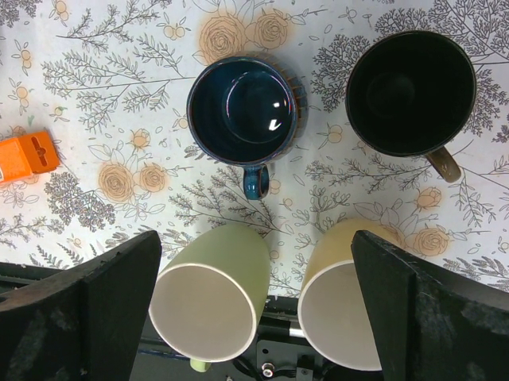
Q: Printing this photo line by line beginning at the top, would the black mug at (412, 82) start printing later than the pale green mug at (211, 291)?
A: No.
Q: Without any mirroring error, which side of the gripper does the black mug at (412, 82) show up on in the camera image, right or left?
A: Right.
Q: If you slide a card upward over the picture from the bottom, which of the black mug at (412, 82) or the pale green mug at (211, 291) disappears sooner?
A: The pale green mug.
Q: Taking error as where the robot ended minus where it should be, in image x increasing rightward: if it should be at the pale green mug at (211, 291) but ended at the black mug at (412, 82), is the error positive or negative?
A: Positive.
Q: Counting pixel columns from the left edge, does the pale green mug at (211, 291) sit in a higher-numbered column than the orange packet at (21, 156)?
A: Yes.
Q: With columns numbered from the right edge, is the column shift that would bring the orange packet at (21, 156) to the centre positive or negative?
A: Negative.
